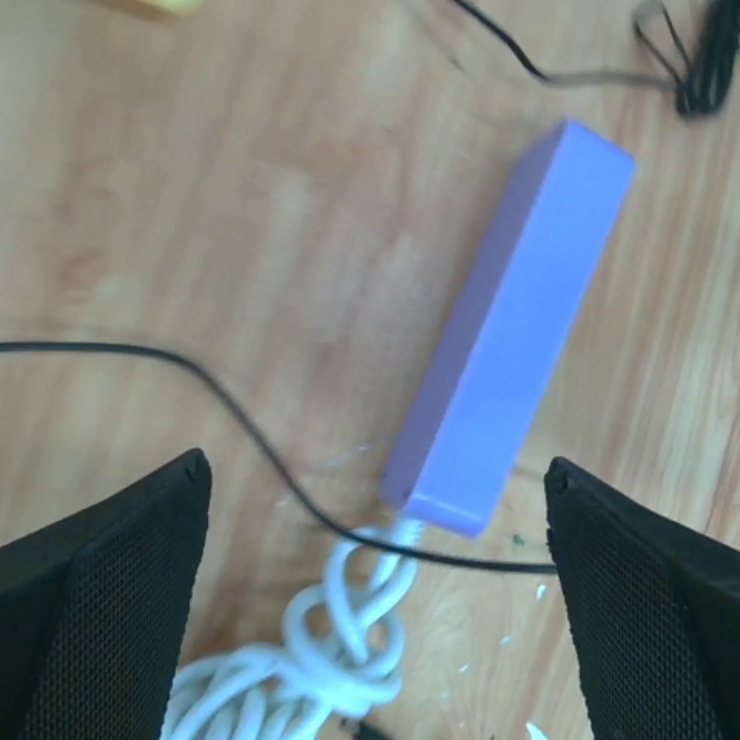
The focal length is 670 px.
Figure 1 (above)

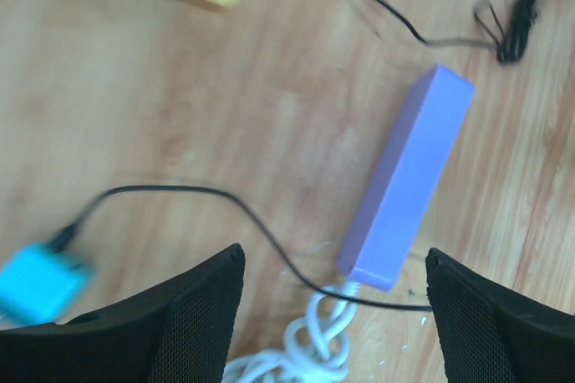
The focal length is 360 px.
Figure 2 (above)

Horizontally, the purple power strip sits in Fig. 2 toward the right.
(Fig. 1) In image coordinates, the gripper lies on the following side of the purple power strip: left.
